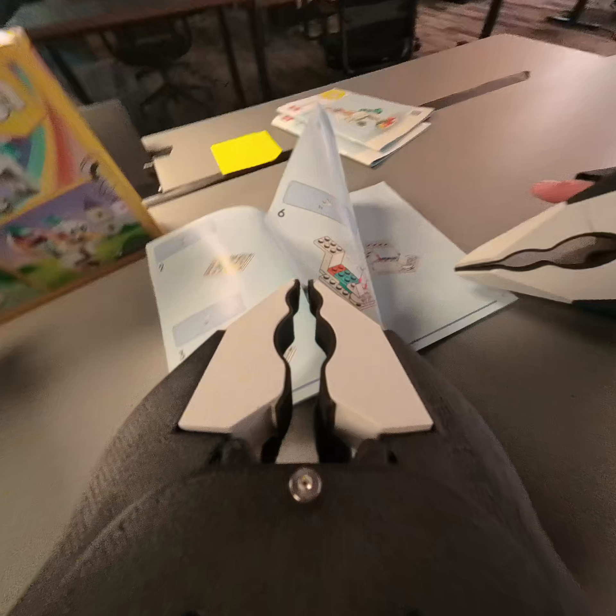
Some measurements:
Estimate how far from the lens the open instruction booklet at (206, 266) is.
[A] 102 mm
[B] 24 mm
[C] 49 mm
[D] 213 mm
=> D
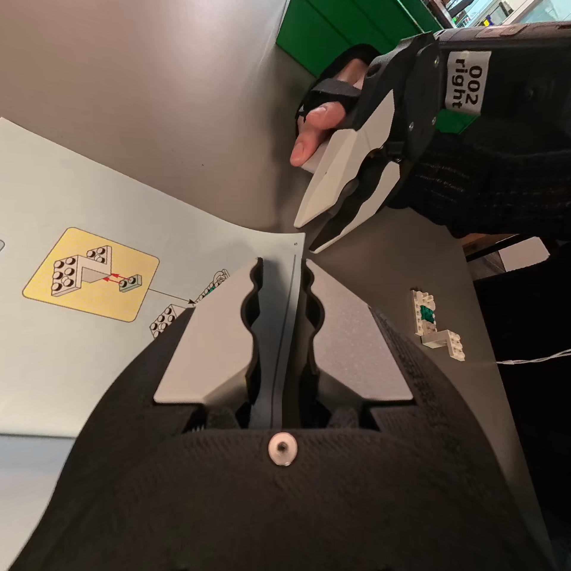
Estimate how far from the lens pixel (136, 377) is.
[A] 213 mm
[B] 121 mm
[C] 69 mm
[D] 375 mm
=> C
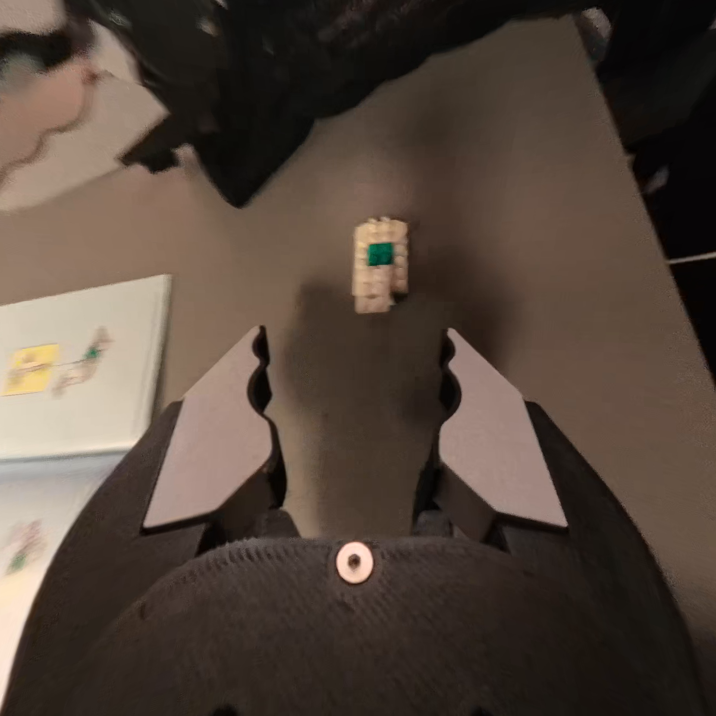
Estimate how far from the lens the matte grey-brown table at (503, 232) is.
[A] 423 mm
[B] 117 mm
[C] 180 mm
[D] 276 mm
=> C
